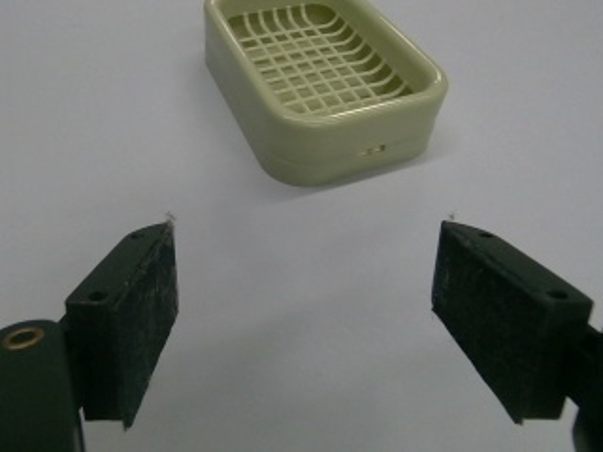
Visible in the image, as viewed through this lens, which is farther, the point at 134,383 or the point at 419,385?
the point at 419,385

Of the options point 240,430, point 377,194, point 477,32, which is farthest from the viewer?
point 477,32

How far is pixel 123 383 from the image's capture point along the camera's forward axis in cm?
6.8

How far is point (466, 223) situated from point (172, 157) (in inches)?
5.17

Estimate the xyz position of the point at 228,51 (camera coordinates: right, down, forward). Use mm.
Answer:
(-34, -80, 186)

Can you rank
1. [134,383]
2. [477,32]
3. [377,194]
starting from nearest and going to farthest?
1. [134,383]
2. [377,194]
3. [477,32]

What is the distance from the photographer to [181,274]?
14.9 cm

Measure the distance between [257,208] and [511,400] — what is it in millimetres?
115

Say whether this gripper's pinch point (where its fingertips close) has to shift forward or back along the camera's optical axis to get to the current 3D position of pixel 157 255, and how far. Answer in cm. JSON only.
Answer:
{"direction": "back", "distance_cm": 2.9}

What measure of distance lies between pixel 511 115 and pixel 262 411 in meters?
0.195

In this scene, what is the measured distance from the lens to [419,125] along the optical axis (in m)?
0.182

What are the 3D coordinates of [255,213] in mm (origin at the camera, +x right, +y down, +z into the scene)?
(-19, -5, 169)

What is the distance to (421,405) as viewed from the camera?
13.1cm

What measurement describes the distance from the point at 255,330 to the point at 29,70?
0.195 meters

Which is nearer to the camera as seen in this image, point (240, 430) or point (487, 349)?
point (487, 349)

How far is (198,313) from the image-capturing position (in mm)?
140

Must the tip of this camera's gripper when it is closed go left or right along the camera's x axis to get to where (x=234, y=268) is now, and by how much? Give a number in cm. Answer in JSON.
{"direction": "left", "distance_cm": 2.4}

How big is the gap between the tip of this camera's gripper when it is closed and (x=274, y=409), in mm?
50

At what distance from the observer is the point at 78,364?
6.6 cm

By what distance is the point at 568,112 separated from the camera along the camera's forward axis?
231 millimetres

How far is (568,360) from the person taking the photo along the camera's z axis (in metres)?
0.073

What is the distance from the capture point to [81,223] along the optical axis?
0.157 metres

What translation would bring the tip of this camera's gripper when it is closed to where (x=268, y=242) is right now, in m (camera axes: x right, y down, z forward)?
(-0.012, -0.001, 0.047)

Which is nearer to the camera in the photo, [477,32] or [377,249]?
[377,249]

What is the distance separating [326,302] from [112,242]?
8.5cm

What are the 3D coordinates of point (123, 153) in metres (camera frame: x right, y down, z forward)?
(-0.082, -0.033, 0.181)

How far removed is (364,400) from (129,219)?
0.110 meters
